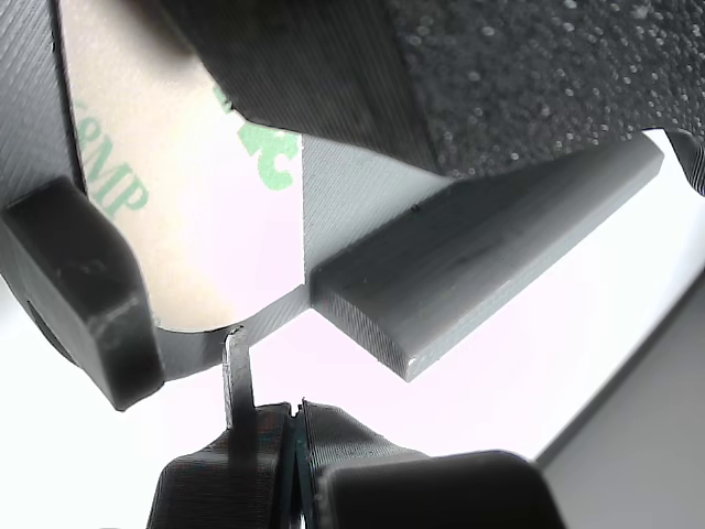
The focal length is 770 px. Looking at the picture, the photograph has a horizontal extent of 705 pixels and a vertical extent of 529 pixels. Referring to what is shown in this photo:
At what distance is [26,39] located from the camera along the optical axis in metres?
0.060

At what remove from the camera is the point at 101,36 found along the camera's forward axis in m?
0.066

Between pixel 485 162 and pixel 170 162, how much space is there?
0.037 m

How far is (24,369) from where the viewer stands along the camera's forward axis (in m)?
0.099

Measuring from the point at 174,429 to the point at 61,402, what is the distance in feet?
0.114

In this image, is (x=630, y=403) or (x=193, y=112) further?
(x=630, y=403)

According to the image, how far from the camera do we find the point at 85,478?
4.90 inches

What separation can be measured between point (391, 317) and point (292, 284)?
16 mm

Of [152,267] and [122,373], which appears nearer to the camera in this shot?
[122,373]

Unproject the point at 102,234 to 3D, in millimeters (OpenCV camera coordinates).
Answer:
(-24, -4, 65)

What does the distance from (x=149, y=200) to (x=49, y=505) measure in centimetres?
7.0

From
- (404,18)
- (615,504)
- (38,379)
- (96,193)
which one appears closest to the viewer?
(404,18)

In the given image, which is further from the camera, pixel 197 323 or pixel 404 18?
pixel 197 323

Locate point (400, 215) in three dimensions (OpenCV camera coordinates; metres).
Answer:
(0.006, -0.011, 0.128)

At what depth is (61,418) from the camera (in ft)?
0.364

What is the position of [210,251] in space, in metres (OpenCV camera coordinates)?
(-0.020, -0.004, 0.097)

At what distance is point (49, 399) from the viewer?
106 millimetres

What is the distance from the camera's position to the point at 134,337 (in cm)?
6.3

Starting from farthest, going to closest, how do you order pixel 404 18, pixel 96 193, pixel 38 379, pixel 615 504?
pixel 615 504
pixel 38 379
pixel 96 193
pixel 404 18

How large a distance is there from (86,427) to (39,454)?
0.034ft

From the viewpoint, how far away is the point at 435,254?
0.124 meters

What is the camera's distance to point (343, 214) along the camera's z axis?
4.55 inches
